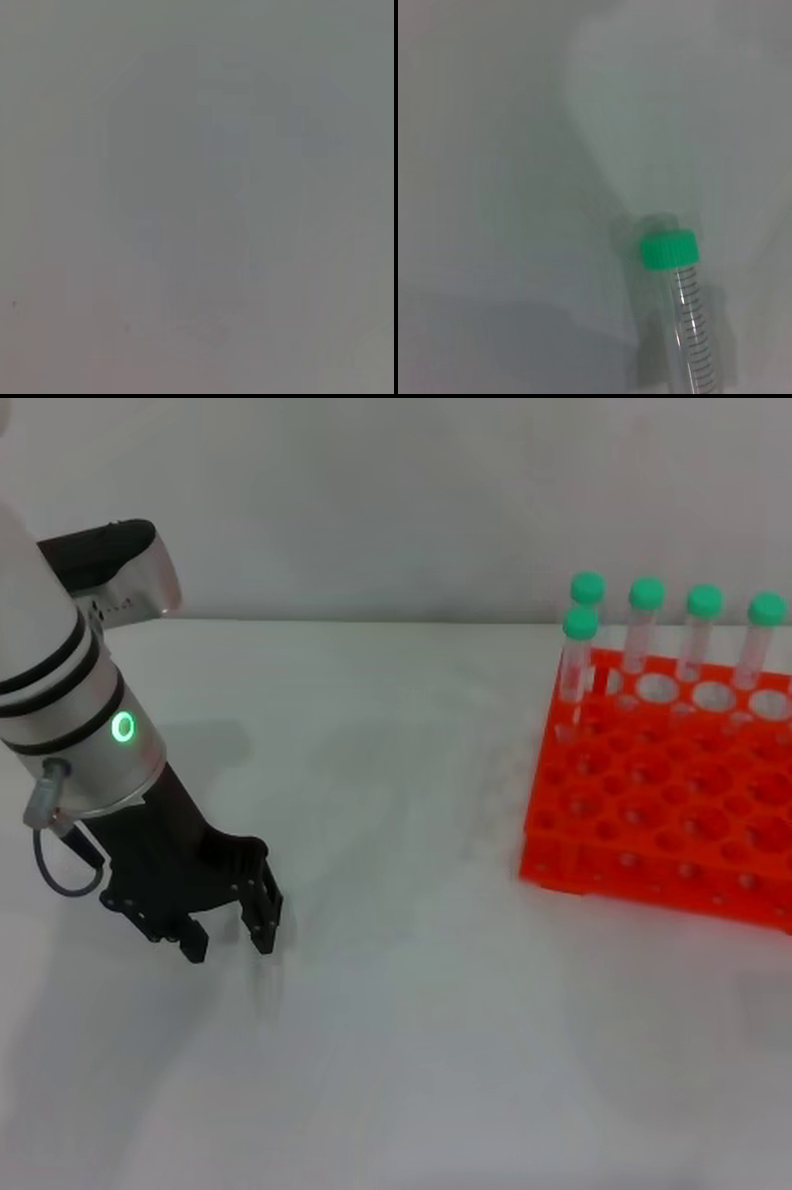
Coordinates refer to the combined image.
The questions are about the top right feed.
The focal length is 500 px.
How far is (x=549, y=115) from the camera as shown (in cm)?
19.6

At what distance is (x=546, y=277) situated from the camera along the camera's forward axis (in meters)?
0.20

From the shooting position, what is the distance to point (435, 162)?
18.6cm

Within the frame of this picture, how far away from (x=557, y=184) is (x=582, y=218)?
0.67 inches

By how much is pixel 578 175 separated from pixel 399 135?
68 millimetres

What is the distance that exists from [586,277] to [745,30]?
12.3 centimetres

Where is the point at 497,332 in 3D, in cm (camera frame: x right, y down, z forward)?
(-3.7, 5.2, 19.3)

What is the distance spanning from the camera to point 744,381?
0.22 meters

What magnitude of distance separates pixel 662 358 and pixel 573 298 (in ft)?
0.15

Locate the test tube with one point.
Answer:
(683,308)

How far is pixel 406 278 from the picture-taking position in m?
0.18

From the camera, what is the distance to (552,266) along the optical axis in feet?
0.65

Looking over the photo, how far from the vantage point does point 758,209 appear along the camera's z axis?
0.22 m

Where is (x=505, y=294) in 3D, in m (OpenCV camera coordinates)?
(-0.034, 0.038, 0.193)

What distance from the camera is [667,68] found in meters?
0.21
